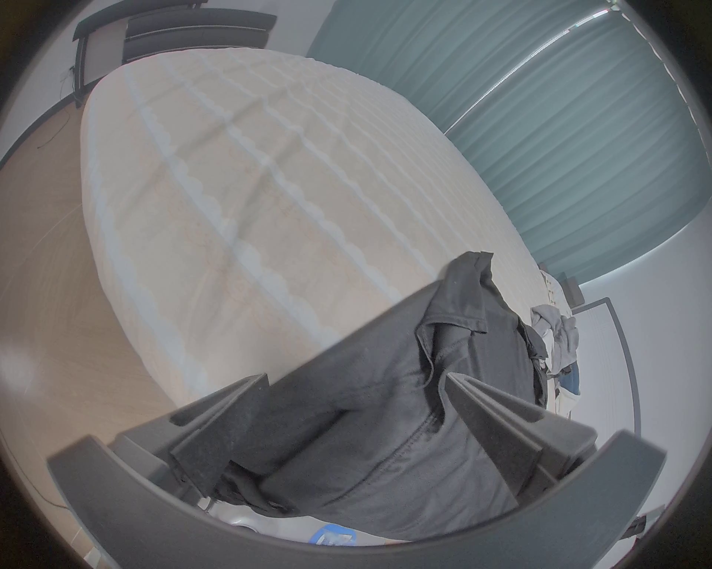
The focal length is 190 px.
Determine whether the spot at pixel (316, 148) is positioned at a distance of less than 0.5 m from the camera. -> Yes
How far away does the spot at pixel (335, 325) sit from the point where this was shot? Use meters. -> 0.14
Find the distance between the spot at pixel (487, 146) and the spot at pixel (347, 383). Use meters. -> 1.70
